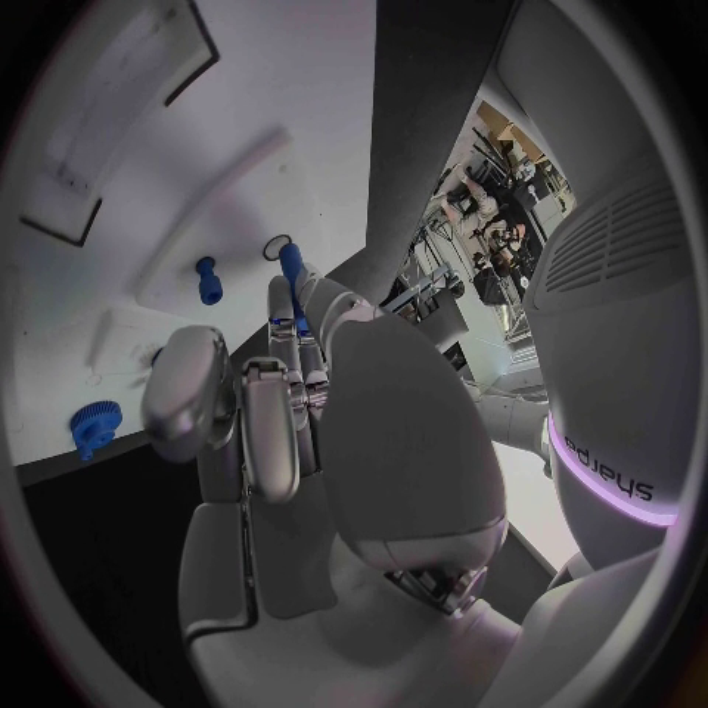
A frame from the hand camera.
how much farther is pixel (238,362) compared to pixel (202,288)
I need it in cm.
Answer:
18.3 cm.
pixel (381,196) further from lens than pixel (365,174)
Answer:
Yes.
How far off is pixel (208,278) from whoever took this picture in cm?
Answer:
9.0 cm.
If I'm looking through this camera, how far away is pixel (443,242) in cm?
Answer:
263.6 cm.
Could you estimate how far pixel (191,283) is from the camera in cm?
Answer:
9.7 cm.
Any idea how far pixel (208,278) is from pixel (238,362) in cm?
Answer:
20.7 cm.
